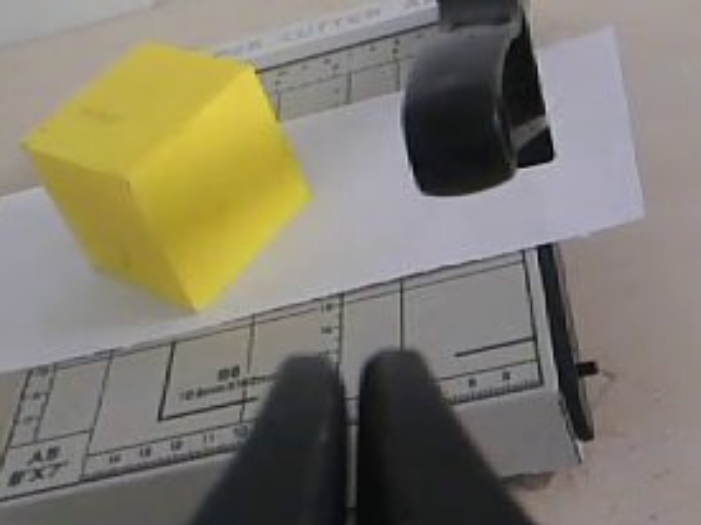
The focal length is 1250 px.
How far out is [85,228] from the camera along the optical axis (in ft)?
1.424

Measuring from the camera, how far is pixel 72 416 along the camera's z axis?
40.5cm

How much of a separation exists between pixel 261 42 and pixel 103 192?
15.4cm

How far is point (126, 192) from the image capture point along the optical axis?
1.275 feet

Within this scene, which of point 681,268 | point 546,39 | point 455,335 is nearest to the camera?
point 455,335

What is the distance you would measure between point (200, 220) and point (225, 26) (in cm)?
25.5

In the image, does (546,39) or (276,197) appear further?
(546,39)

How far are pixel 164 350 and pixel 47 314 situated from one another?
58 millimetres

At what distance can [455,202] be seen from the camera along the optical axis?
0.417 m

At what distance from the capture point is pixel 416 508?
0.297 ft

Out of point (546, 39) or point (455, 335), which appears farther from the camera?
point (546, 39)

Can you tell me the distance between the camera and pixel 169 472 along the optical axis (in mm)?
375

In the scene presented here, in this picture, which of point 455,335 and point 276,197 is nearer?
point 455,335

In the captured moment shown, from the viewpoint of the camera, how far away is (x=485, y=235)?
1.313ft

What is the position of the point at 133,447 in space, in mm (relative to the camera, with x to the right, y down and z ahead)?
(-65, 54, 386)

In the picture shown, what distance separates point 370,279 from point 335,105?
4.29 inches

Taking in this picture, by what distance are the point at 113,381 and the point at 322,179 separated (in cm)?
10.3

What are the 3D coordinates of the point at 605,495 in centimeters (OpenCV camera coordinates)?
(7.2, 6.5, 36.6)

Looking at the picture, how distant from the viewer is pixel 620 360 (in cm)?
39.7

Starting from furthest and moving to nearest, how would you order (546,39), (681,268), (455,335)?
1. (546,39)
2. (681,268)
3. (455,335)

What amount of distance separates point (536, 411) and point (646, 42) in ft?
0.711

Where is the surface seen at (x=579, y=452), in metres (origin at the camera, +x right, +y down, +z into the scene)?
(0.065, 0.053, 0.369)

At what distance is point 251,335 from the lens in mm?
405
